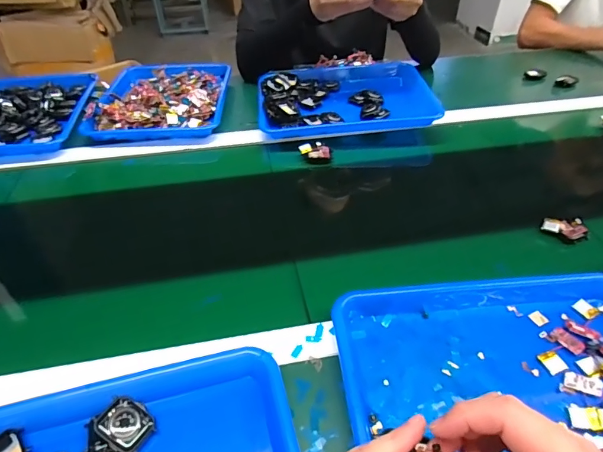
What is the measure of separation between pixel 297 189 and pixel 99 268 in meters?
0.614

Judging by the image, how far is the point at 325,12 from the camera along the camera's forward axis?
0.738 metres

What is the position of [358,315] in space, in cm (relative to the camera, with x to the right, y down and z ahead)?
(6.2, 9.6, 44.3)

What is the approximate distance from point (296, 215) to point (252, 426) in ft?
2.859

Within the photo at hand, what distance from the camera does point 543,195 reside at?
1.275 metres

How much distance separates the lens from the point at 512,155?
127.8cm

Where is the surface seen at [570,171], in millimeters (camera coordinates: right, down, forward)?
(809, -163, 1233)

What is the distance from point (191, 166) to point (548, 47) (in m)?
0.942

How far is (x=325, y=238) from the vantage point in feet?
4.028

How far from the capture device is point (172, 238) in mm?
1122

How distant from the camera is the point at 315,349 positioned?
0.420 m

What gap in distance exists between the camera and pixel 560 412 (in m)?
0.370

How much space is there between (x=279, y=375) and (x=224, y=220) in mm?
820

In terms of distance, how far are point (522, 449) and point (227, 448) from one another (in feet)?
0.800

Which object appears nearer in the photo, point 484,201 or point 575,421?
point 575,421

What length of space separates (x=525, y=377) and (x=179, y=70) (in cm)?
85.6

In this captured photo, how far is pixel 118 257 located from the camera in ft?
3.755

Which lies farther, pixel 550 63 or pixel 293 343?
pixel 550 63

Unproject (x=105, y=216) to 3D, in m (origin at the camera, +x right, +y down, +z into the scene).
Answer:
(-0.531, -0.025, 1.108)

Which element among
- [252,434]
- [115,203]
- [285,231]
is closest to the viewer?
[252,434]

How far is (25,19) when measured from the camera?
5.110 ft

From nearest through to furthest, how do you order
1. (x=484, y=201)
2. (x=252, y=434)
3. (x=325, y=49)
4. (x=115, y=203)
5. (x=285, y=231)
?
(x=252, y=434) < (x=325, y=49) < (x=115, y=203) < (x=285, y=231) < (x=484, y=201)

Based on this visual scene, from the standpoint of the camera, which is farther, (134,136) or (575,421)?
(134,136)
